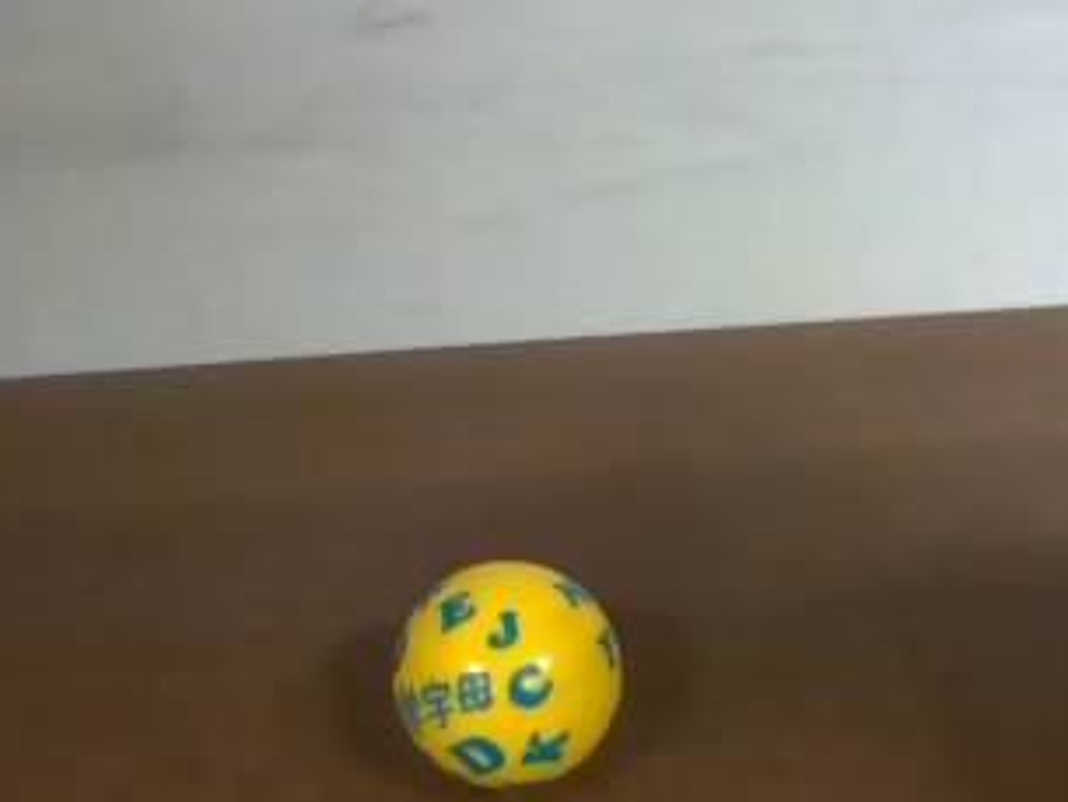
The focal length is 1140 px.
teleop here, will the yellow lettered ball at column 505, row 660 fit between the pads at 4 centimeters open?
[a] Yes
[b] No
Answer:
b
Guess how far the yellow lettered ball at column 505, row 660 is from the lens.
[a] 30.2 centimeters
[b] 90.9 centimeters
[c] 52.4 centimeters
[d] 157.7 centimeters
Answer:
a
